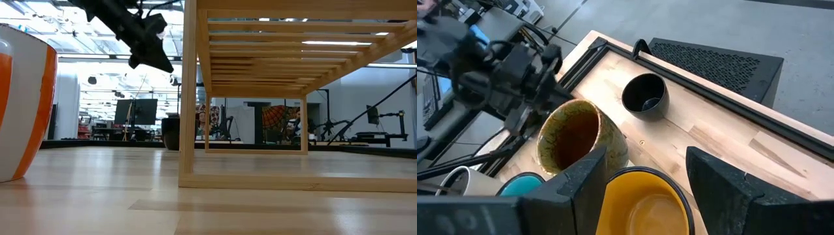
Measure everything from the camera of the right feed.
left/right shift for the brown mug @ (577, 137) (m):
left by 0.085
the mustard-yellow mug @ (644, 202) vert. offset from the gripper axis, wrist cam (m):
down by 0.138
